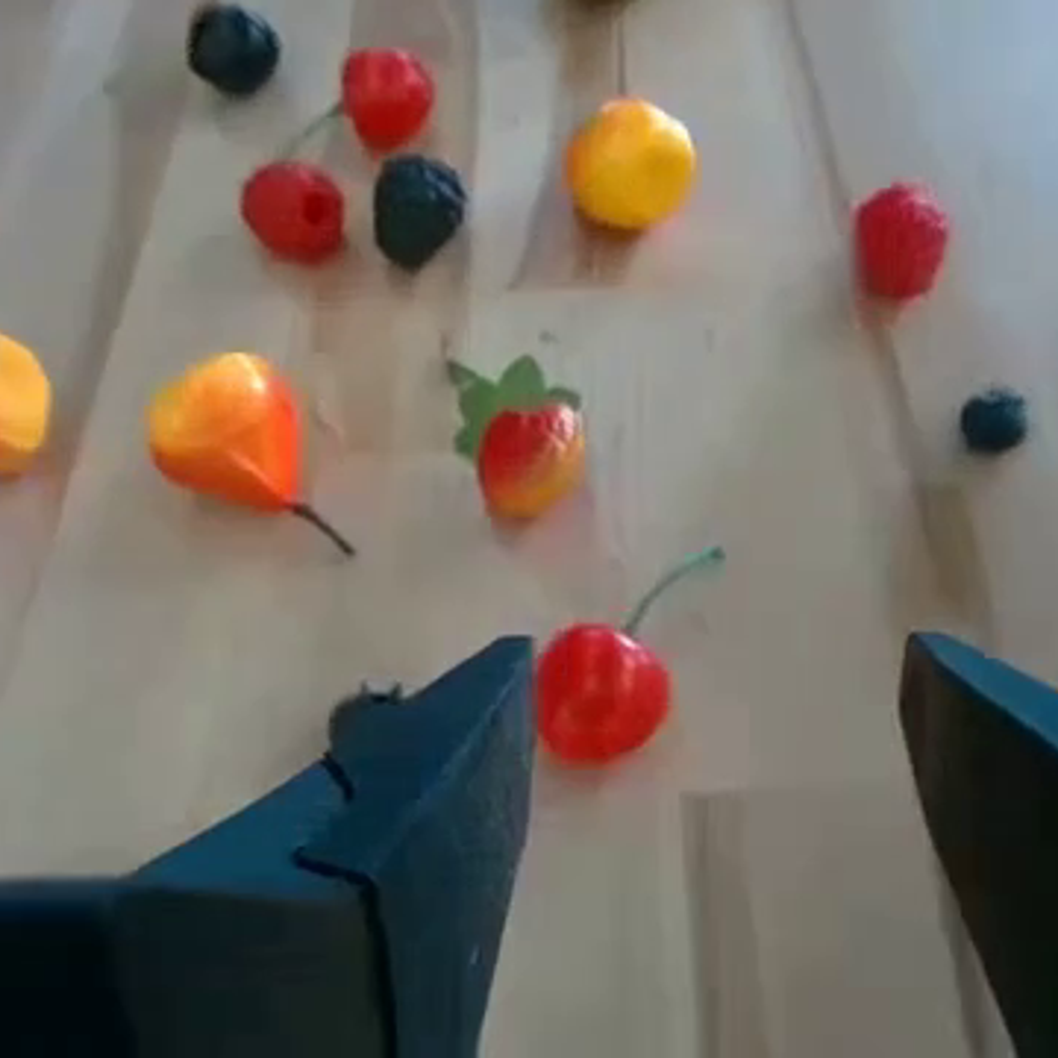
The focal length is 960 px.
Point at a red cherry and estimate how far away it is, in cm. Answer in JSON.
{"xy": [292, 195], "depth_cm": 23.6}
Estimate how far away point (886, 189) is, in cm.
23.4
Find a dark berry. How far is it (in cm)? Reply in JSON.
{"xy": [415, 186], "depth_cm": 23.5}
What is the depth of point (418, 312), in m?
0.237
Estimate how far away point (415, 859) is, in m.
0.064
